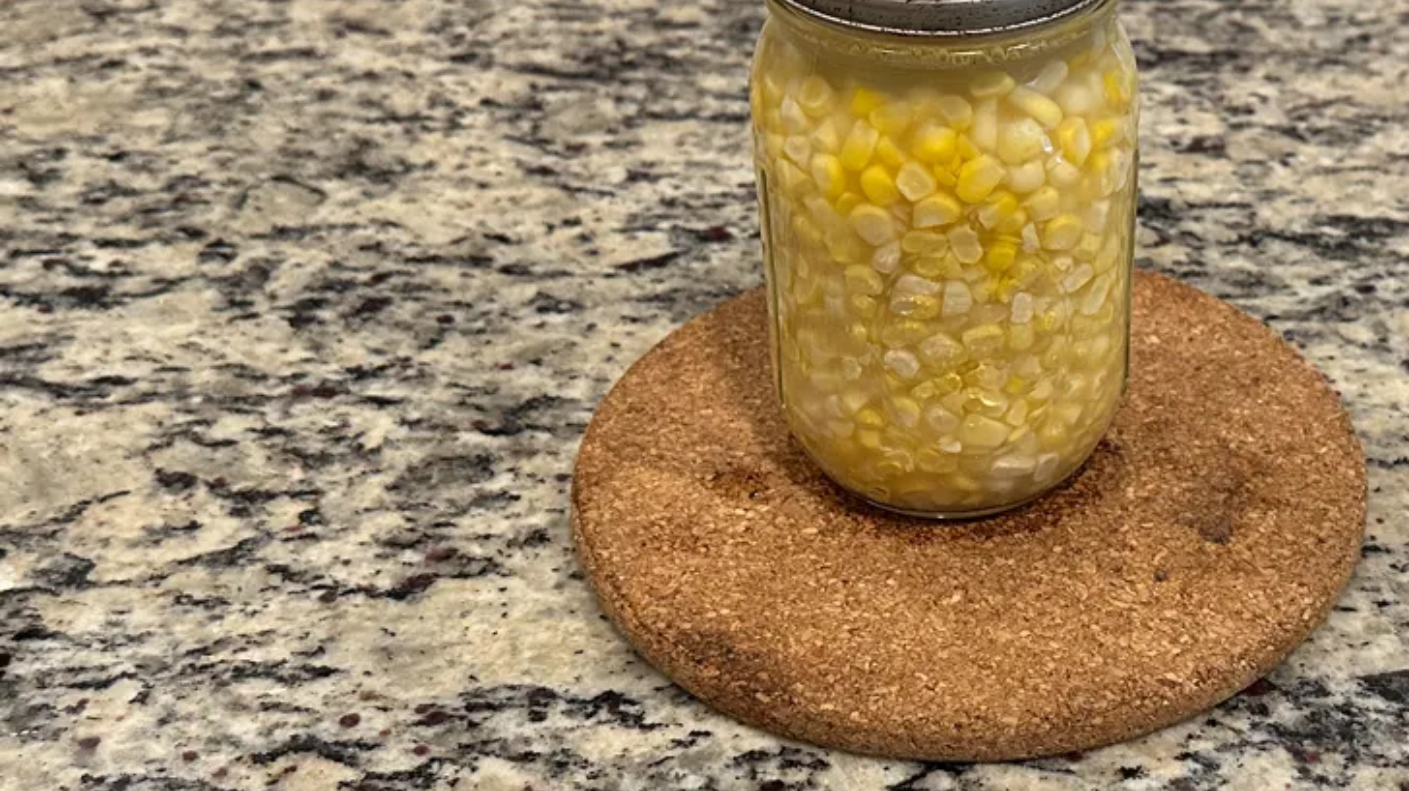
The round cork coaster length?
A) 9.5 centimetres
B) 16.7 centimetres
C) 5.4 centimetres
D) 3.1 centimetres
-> B
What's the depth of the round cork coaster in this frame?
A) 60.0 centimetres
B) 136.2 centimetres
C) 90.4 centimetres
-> A
